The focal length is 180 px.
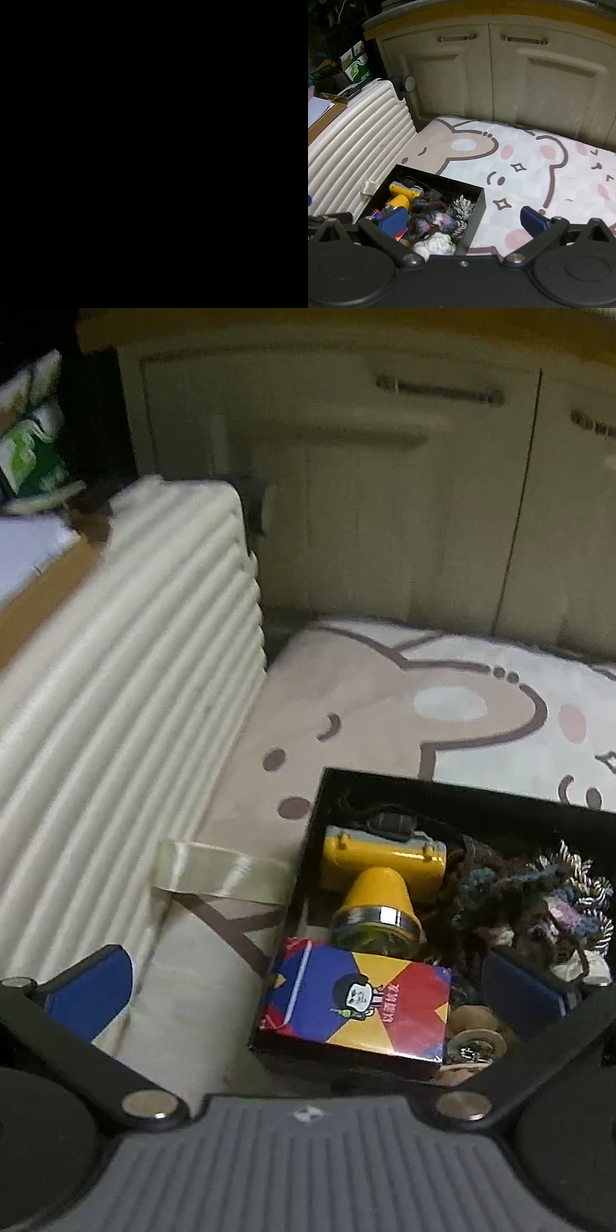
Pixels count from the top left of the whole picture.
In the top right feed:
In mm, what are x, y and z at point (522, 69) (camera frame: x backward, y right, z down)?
(-377, 146, -206)

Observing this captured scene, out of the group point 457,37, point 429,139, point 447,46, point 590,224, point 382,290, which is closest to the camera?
point 382,290

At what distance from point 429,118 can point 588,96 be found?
514 millimetres

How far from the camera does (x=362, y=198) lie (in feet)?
1.28

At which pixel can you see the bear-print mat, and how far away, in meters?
(544, 171), 0.368 meters

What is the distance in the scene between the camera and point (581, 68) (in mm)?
301

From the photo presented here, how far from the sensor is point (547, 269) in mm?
44

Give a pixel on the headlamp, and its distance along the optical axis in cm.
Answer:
(402,194), 32.5 cm

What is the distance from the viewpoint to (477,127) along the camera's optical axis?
49.5 centimetres

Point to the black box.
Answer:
[473,227]

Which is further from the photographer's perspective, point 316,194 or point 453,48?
point 453,48

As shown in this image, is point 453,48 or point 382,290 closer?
point 382,290

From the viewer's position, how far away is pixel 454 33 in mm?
371

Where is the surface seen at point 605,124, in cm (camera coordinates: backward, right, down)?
(-35.5, 38.3, -8.7)

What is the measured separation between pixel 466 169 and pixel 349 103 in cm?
32.6

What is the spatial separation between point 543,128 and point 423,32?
43.0 centimetres

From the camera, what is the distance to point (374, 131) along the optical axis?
1.295ft

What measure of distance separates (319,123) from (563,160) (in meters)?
0.56

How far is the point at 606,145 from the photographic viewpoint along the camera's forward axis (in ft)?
1.28

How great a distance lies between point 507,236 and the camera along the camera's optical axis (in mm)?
282
